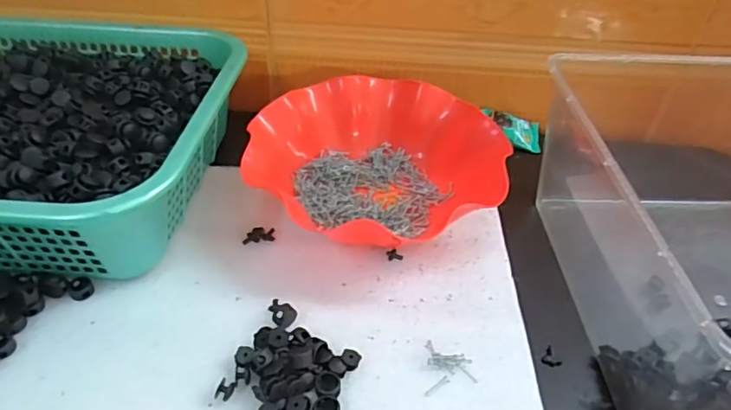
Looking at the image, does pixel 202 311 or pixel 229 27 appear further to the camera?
pixel 229 27

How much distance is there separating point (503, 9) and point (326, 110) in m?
0.210

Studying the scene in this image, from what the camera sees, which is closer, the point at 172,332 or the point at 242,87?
the point at 172,332

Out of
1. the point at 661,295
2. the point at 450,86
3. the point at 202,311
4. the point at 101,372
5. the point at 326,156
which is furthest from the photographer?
the point at 450,86

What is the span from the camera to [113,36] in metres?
0.569

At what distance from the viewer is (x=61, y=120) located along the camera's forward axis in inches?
18.02

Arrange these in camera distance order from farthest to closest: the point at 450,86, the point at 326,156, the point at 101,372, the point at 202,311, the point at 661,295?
the point at 450,86 > the point at 326,156 > the point at 661,295 > the point at 202,311 > the point at 101,372

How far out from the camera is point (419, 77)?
601mm

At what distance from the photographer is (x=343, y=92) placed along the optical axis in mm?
552

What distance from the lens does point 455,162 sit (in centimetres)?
51.7

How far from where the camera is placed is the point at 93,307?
401mm

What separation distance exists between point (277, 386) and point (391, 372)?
8.1 centimetres

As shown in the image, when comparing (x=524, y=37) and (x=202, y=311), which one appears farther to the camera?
(x=524, y=37)

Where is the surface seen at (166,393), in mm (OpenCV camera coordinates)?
(-133, 127, 354)

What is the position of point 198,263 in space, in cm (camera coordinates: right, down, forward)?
(-13.9, 4.9, 44.3)

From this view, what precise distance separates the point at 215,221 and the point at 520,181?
1.015ft

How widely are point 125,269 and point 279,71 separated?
294mm

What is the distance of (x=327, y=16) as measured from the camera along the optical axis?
1.841 ft

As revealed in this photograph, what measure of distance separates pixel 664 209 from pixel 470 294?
0.806 ft

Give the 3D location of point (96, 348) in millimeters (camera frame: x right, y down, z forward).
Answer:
(-192, 102, 378)

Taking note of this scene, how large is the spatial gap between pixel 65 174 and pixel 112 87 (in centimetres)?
13.6

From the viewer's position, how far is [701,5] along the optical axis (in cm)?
53.8

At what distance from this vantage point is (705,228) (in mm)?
512
